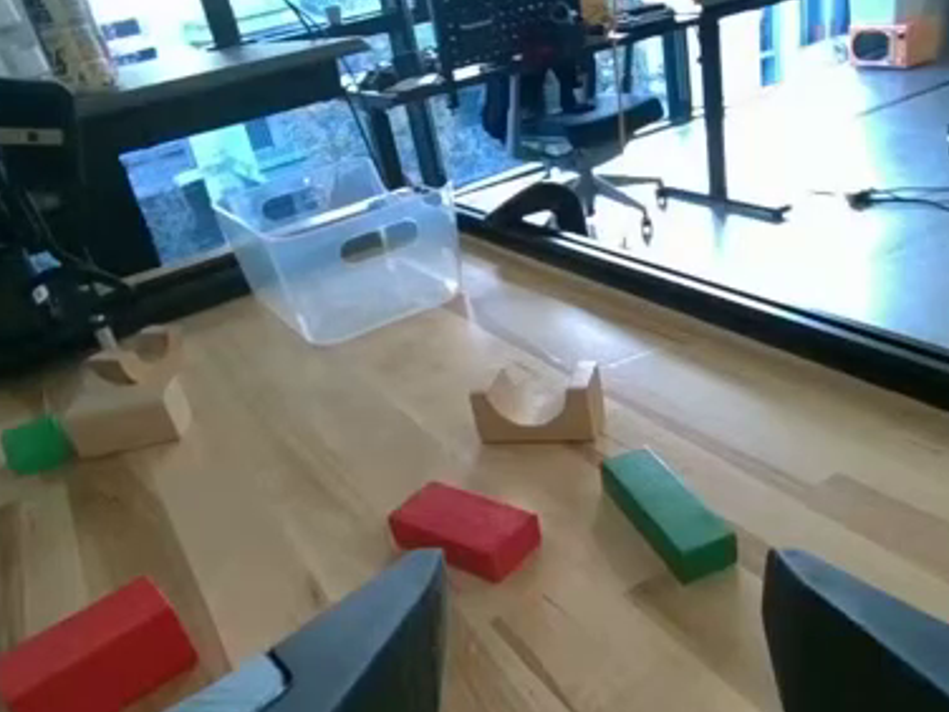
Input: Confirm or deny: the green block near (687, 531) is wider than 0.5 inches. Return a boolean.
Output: True
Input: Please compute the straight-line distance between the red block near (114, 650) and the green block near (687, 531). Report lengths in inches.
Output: 8.6 inches
